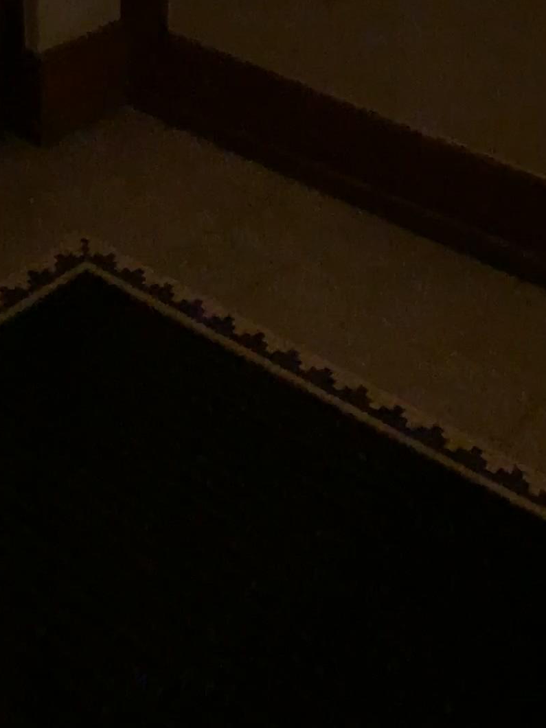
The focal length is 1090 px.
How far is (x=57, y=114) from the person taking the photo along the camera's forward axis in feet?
8.63

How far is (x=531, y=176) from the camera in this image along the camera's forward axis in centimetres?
231

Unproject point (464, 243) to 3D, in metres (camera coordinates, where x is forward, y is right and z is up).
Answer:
(2.45, 0.42, 0.27)

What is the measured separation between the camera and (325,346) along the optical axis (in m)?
2.16

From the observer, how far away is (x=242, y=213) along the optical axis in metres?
2.48

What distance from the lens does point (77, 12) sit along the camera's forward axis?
256cm

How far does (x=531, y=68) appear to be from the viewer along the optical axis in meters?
2.20

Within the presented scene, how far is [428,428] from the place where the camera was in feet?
6.59

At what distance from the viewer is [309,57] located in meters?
2.49

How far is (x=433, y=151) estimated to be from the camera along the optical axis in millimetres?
2417
